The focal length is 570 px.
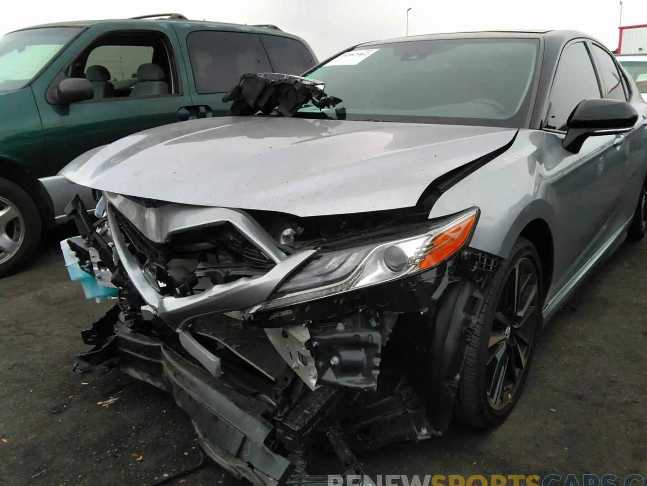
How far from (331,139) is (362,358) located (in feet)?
3.21

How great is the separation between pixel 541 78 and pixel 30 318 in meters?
3.27

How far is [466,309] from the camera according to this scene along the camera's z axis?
78.4 inches

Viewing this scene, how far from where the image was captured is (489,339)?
2.15m

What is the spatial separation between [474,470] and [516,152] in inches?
49.4

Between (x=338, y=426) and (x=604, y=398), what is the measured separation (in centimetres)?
146

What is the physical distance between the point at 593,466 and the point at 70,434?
2148 mm

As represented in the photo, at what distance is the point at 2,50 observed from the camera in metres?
4.90

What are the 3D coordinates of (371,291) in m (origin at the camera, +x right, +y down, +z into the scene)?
(0.14, 0.14, 1.70)

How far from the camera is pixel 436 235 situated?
178cm

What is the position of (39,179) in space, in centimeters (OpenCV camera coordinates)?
(-216, -48, 435)

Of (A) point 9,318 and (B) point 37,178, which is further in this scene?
(B) point 37,178

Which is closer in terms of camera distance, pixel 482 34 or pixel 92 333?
pixel 92 333

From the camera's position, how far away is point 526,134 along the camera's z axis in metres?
2.41

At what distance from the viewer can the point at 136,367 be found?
98.2 inches

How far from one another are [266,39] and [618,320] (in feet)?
14.6

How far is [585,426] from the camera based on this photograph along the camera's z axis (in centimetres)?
243

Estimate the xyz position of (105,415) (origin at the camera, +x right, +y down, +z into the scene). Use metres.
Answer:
(-0.98, 0.77, 2.57)

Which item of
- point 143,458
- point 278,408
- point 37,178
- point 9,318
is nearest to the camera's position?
point 278,408

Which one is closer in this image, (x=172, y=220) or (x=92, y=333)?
(x=172, y=220)

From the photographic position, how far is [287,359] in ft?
5.95

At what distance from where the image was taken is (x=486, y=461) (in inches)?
87.3

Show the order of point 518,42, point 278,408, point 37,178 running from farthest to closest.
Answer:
point 37,178, point 518,42, point 278,408
